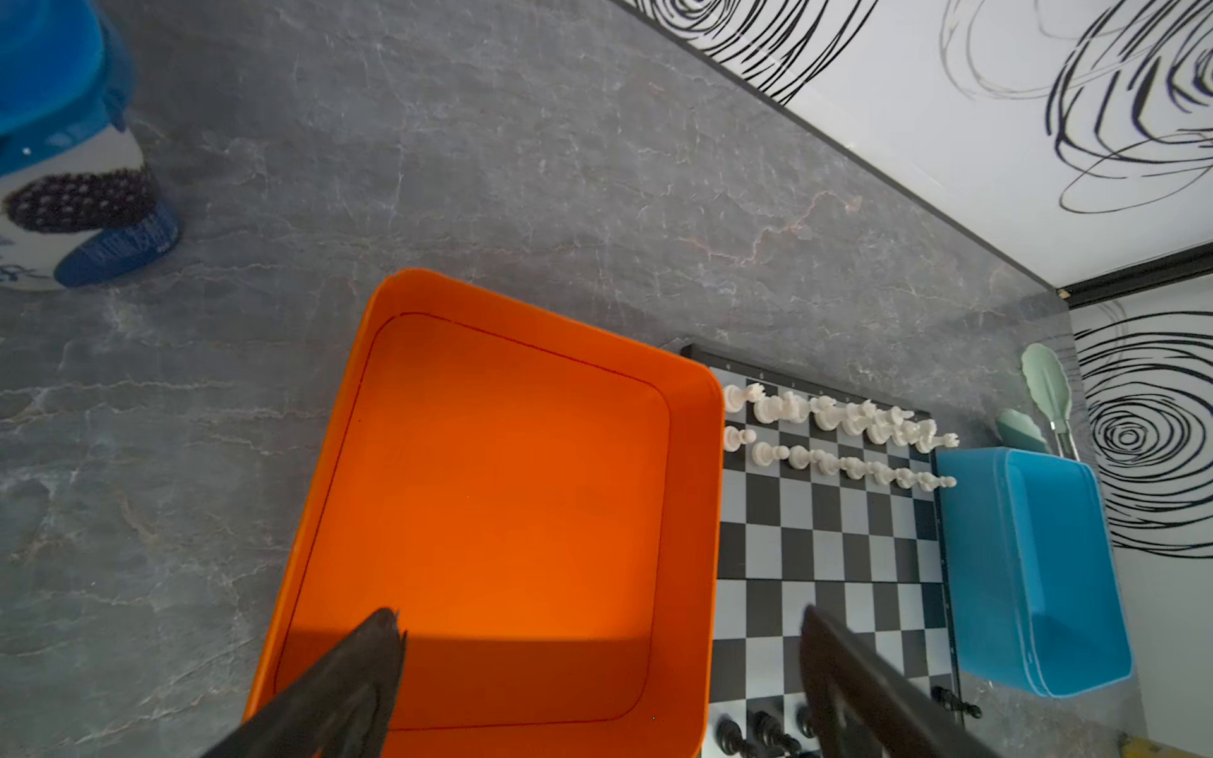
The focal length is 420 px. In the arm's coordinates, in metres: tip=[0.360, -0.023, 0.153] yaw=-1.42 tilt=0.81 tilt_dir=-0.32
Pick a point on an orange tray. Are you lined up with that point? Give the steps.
Orange tray: at (695, 499)
Going straight down, the gripper lands at: (478, 554)
Error right in the image ~ 0.112 m
Error up in the image ~ 0.025 m
Image right, in the arm's axes = (cos(yaw), sin(yaw)) = (cos(-1.42), sin(-1.42)) = (0.150, -0.989)
Image up, in the arm's axes = (-sin(yaw), cos(yaw)) = (0.989, 0.150)
Move = error right * image right + error up * image up = 0.112 * (0.150, -0.989) + 0.025 * (0.989, 0.150) = (0.042, -0.107) m
Target = tip + move = (0.360, -0.023) + (0.042, -0.107) = (0.402, -0.130) m
Length of the move = sqrt(0.042**2 + (-0.107)**2) = 0.115 m
Lined up (within 0.02 m)? 0.115 >= 0.02, so no
